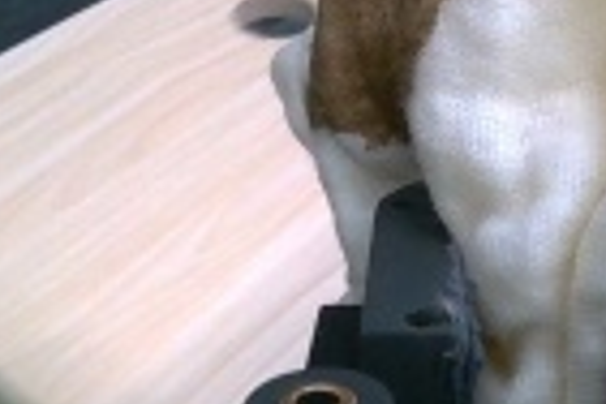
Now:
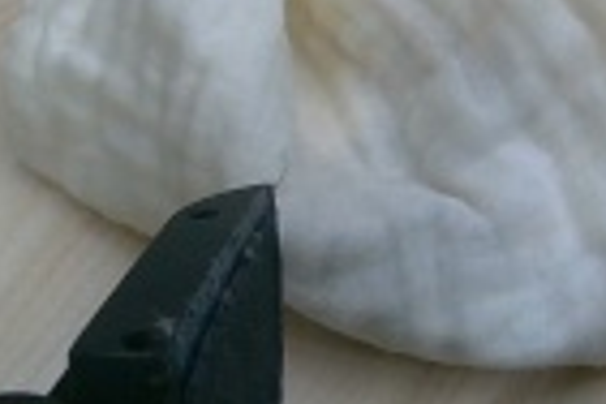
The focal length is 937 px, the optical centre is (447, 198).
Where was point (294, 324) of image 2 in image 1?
out of view
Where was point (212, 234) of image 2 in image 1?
on the gripper
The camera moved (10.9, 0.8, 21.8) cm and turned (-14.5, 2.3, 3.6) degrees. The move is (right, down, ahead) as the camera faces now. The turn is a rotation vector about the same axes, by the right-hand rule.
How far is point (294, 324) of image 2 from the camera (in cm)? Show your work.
Match in image 1: out of view, so can't triangulate
Depth ≈ 14.1 cm
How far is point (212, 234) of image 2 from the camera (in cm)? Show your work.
Match in image 1: it moves with the camera, so can't triangulate
Depth ≈ 8.7 cm
